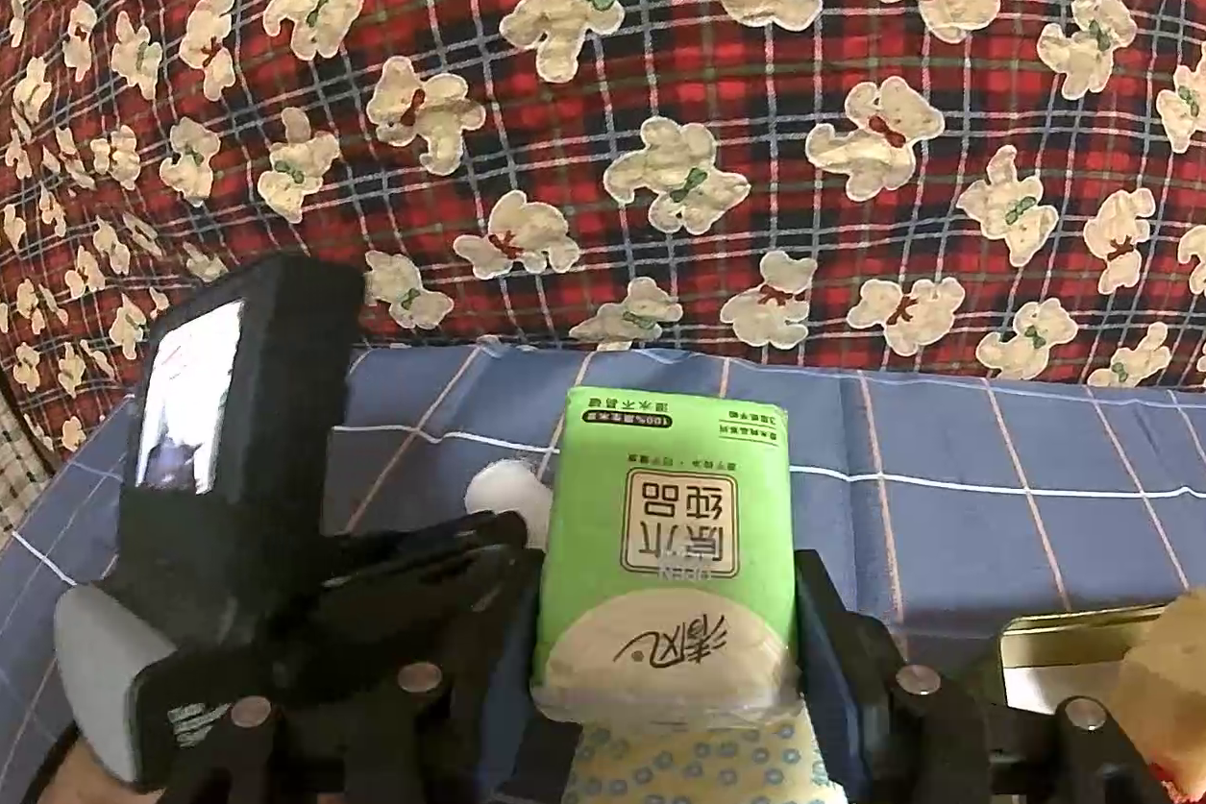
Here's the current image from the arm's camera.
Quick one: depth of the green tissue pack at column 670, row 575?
10.2 centimetres
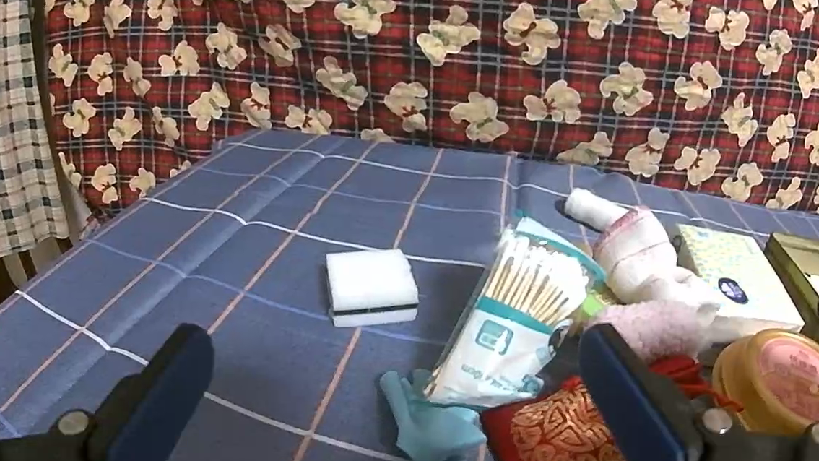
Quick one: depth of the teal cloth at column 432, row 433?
19.0 centimetres
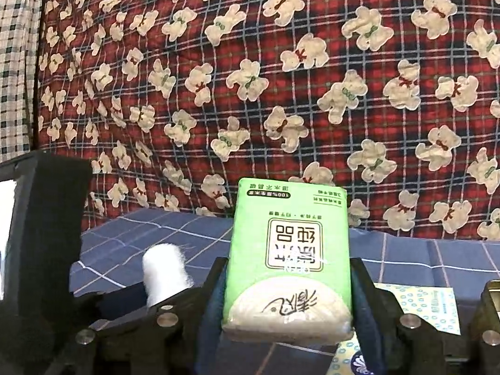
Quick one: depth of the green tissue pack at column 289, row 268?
10.4 centimetres
